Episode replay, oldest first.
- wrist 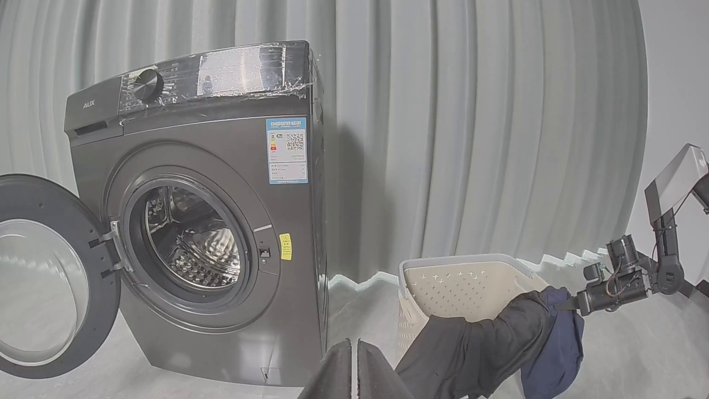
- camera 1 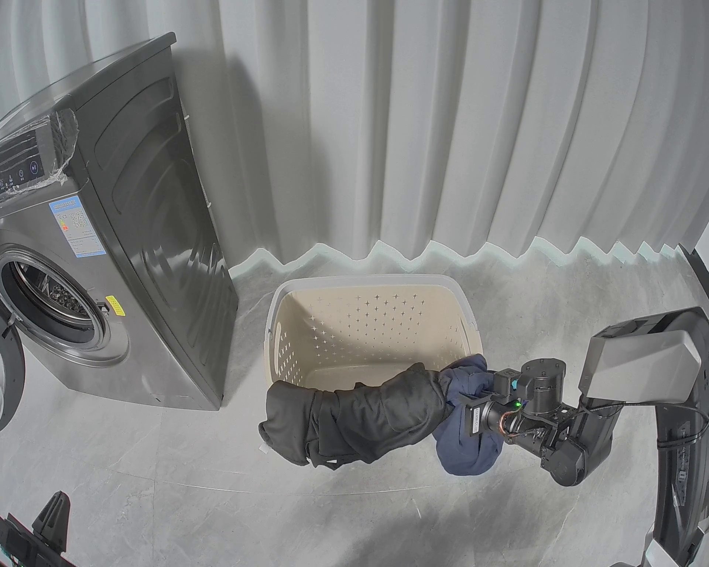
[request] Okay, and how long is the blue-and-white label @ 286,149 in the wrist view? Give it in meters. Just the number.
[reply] 0.113
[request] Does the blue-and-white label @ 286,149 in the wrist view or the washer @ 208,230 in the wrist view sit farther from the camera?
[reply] washer
